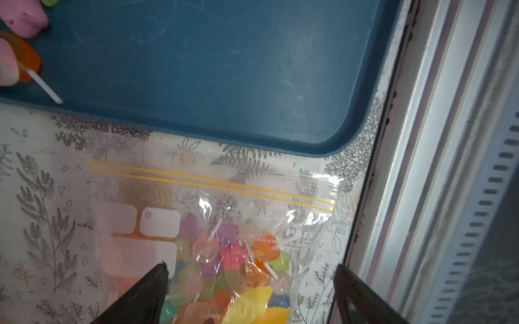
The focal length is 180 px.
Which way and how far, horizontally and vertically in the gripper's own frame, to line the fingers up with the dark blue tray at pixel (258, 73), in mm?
4 mm right / 86 mm up
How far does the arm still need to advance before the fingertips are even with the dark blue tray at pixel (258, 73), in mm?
79 mm
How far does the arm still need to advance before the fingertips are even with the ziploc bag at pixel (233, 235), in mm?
46 mm
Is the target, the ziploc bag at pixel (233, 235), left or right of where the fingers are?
left
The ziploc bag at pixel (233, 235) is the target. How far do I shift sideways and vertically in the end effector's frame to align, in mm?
16 mm left / 25 mm down
